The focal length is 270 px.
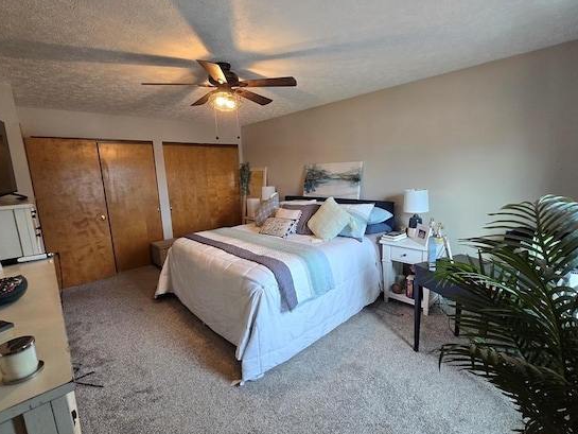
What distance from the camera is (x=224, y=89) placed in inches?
85.6

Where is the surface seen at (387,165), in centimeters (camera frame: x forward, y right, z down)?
(328, 121, -64)

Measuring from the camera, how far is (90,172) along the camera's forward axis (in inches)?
150

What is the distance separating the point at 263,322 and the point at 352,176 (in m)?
2.35

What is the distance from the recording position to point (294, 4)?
1.52 meters

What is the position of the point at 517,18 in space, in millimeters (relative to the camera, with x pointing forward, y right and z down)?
(1743, 1508, -1314)

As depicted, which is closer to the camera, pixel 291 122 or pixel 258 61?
pixel 258 61

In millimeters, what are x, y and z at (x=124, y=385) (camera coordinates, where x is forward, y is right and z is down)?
(1944, -1172, 1199)

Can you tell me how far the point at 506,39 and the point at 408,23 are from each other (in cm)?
91

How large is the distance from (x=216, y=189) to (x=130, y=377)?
3616 millimetres

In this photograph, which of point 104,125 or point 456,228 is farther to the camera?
point 104,125

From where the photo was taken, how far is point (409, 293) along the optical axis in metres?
2.78

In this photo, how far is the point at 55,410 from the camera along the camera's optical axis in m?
0.70

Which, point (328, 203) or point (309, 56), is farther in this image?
point (328, 203)

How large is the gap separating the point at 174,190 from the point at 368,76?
3553mm

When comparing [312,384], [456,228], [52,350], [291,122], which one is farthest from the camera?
[291,122]

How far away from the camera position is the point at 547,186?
2.27 meters

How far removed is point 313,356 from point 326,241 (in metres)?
1.06

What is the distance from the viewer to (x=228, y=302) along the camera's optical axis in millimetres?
2161

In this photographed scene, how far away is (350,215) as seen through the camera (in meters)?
2.95

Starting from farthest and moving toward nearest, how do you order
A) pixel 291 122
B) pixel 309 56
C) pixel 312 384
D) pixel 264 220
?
pixel 291 122, pixel 264 220, pixel 309 56, pixel 312 384

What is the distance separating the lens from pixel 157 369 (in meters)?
2.09

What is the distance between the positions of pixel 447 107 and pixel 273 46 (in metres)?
1.90
